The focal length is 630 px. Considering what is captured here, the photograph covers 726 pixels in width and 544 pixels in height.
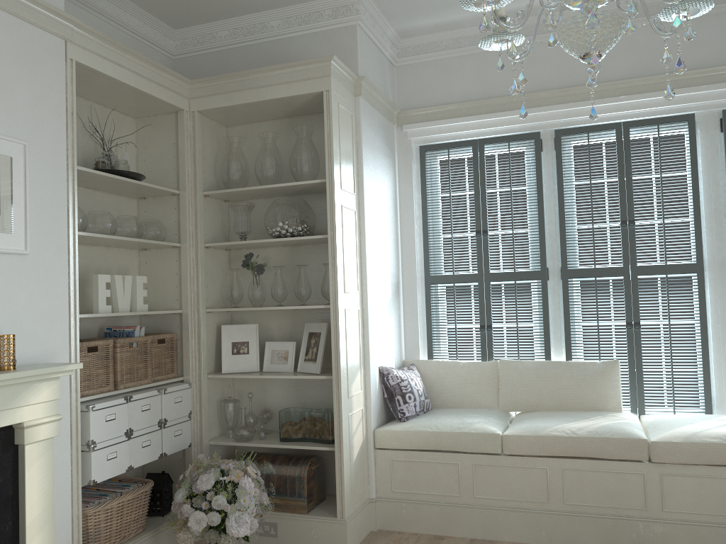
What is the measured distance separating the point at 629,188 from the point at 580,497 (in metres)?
2.00

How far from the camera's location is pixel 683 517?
10.9 ft

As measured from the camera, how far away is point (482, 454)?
3.69 metres

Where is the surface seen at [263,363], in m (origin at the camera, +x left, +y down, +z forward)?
(0.65, 0.60, 4.13)

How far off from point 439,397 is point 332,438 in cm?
100

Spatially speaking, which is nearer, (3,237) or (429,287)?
(3,237)

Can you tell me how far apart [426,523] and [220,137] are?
279 cm

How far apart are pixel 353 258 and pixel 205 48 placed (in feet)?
6.12

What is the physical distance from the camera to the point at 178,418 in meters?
3.64

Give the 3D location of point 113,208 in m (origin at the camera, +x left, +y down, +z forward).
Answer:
(1.51, -0.38, 3.80)

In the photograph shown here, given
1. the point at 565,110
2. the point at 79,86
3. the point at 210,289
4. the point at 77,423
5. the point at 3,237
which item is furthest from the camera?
the point at 565,110

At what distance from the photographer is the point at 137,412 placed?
3.33 meters

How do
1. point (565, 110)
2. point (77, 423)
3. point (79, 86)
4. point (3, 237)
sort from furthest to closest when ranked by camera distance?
point (565, 110) → point (79, 86) → point (77, 423) → point (3, 237)

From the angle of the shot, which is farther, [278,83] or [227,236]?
[227,236]

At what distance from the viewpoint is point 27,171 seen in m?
2.74

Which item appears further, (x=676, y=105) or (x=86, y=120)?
(x=676, y=105)

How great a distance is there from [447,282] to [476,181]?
748 mm

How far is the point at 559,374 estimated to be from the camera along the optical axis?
4149 millimetres

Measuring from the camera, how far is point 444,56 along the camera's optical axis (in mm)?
4613

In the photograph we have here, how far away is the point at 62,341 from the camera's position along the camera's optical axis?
2909mm

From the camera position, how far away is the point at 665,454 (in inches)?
131

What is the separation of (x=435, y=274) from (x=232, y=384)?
165cm

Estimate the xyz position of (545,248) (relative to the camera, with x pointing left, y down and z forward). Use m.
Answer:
(-1.25, -0.16, 4.31)
